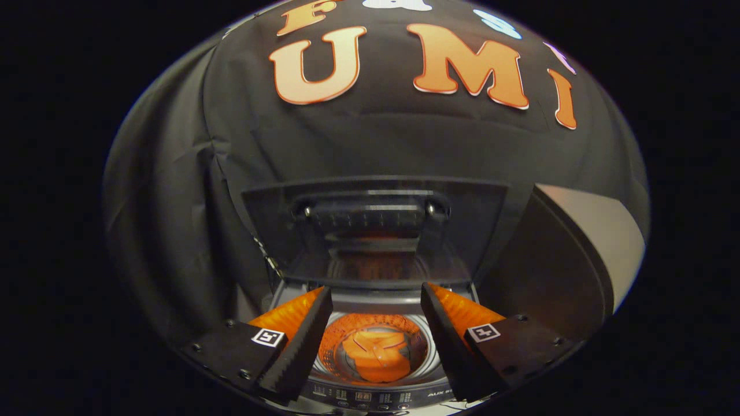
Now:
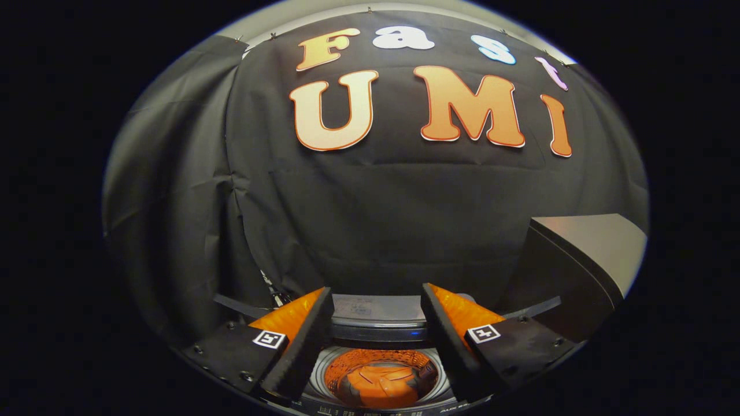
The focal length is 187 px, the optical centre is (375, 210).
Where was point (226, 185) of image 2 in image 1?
[207, 152]
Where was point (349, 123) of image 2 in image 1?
[333, 75]
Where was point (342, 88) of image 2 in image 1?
[326, 44]
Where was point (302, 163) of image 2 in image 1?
[284, 118]
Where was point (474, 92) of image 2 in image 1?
[475, 52]
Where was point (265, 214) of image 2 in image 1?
[249, 174]
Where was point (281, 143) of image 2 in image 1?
[261, 102]
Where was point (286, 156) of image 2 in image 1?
[267, 113]
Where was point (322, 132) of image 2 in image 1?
[304, 86]
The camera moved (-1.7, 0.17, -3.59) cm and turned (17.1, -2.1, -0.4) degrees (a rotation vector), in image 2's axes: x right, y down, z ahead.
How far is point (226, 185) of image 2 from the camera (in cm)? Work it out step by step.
In image 1: (207, 152)
Lens distortion: too large to triangulate
Estimated depth ≈ 53.7 cm
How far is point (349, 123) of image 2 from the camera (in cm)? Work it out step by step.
In image 1: (333, 75)
Lens distortion: too large to triangulate
Estimated depth ≈ 55.0 cm
